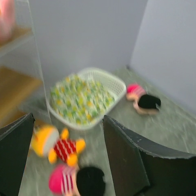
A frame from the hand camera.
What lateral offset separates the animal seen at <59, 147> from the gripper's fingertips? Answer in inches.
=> Just about 1.9 inches to the left.
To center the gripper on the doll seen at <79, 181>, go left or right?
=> Going by the photo, right.
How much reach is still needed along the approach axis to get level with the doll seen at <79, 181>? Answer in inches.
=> 1.1 inches.
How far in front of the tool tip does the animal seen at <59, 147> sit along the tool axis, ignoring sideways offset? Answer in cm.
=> Approximately 14.0 centimeters.
